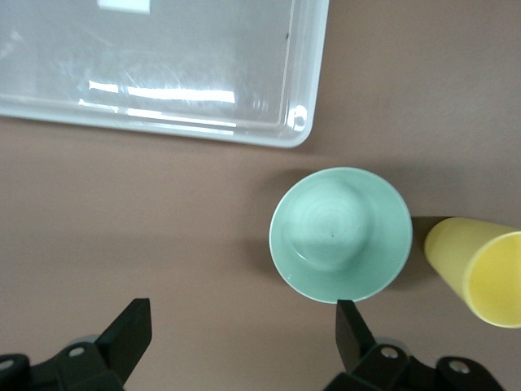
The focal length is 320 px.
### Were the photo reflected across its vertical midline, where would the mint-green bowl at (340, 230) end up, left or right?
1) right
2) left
2

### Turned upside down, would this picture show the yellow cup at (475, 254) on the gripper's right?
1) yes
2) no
2

